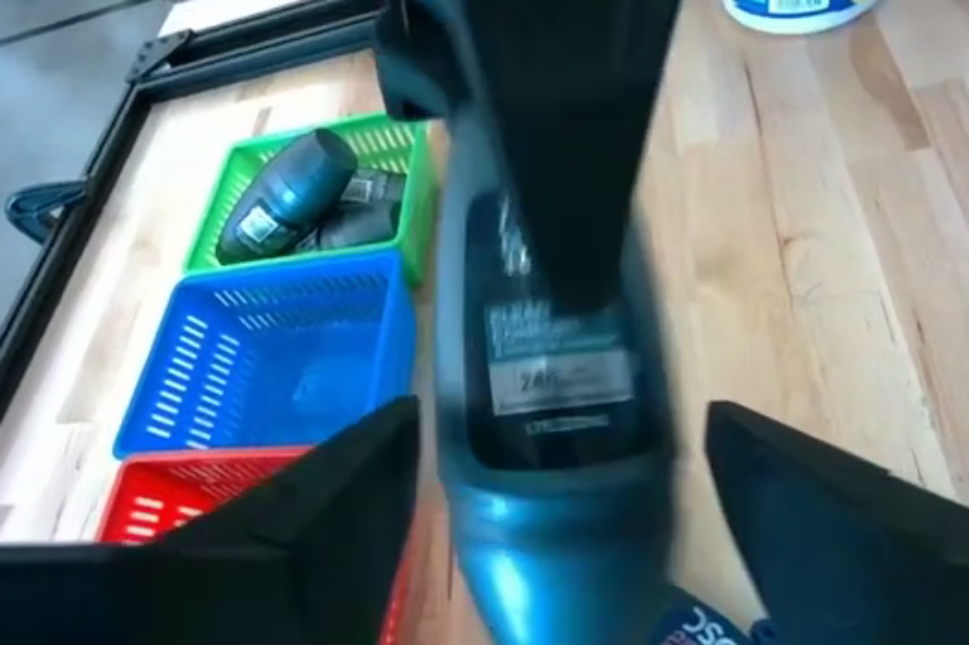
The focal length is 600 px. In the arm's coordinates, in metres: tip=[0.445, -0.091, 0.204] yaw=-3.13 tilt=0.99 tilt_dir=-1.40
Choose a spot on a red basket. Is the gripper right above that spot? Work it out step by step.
Red basket: at (170, 487)
Spot straight below the gripper: (638, 615)
Offset right in the picture: about -0.234 m
Offset up in the picture: about 0.063 m
Picture right, in the arm's axes = (cos(yaw), sin(yaw)) = (cos(-3.13), sin(-3.13)) = (-1.000, -0.012)
Picture up, in the arm's axes = (-sin(yaw), cos(yaw)) = (0.012, -1.000)
Move = offset right * picture right + offset up * picture up = -0.234 * (-1.000, -0.012) + 0.063 * (0.012, -1.000) = (0.235, -0.060) m
Goal = tip + move = (0.445, -0.091) + (0.235, -0.060) = (0.680, -0.151) m
Distance to move = sqrt(0.235^2 + (-0.060)^2) = 0.243 m
Lined up (within 0.02 m)? 0.243 >= 0.02, so no
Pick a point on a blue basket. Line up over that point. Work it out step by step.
Blue basket: at (280, 356)
Spot straight below the gripper: (638, 615)
Offset right in the picture: about -0.211 m
Offset up in the picture: about 0.159 m
Picture right, in the arm's axes = (cos(yaw), sin(yaw)) = (cos(-3.13), sin(-3.13)) = (-1.000, -0.012)
Picture up, in the arm's axes = (-sin(yaw), cos(yaw)) = (0.012, -1.000)
Move = offset right * picture right + offset up * picture up = -0.211 * (-1.000, -0.012) + 0.159 * (0.012, -1.000) = (0.213, -0.156) m
Goal = tip + move = (0.445, -0.091) + (0.213, -0.156) = (0.658, -0.247) m
Distance to move = sqrt(0.213^2 + (-0.156)^2) = 0.264 m
Lined up already (within 0.02 m)? 0.264 >= 0.02, so no
